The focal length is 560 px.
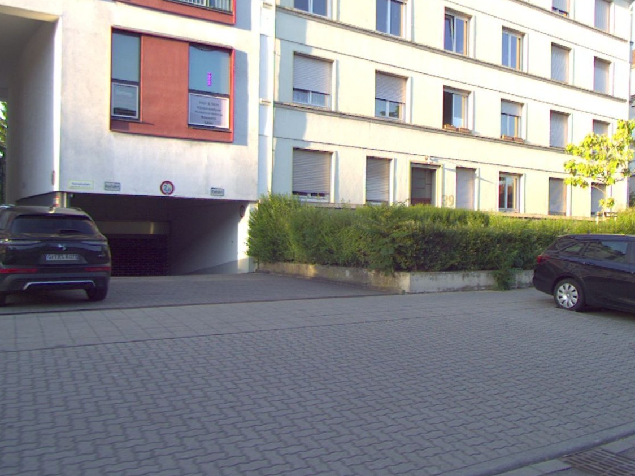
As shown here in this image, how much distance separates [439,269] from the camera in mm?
12614

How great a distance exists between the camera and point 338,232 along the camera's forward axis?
14.1 metres

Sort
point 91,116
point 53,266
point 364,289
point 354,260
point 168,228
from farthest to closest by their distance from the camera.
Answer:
point 168,228 > point 91,116 > point 354,260 > point 364,289 > point 53,266

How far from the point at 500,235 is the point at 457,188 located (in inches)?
365

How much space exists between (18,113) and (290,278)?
11106 mm

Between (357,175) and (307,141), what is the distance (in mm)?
2355

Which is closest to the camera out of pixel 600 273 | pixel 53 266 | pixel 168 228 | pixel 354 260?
pixel 53 266

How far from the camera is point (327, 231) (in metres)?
14.4

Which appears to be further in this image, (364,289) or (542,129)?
(542,129)

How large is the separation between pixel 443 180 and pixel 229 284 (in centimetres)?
1223

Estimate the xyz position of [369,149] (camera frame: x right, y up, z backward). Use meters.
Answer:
(1.91, 3.09, -20.14)

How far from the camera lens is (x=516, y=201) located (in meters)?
24.8

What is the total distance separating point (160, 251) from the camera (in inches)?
951

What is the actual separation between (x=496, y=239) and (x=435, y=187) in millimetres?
8549

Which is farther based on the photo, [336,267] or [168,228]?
[168,228]

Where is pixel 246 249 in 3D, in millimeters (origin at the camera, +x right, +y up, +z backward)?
(-2218, -348, -17599)

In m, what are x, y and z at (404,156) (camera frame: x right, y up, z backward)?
(3.31, 2.99, -21.01)

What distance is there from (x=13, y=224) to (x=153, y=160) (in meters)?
7.74

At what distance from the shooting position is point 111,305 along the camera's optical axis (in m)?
9.26

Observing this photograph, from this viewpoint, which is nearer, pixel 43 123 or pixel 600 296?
pixel 600 296

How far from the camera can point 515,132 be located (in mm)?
24743

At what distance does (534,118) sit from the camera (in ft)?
82.2

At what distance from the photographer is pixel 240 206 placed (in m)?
18.0
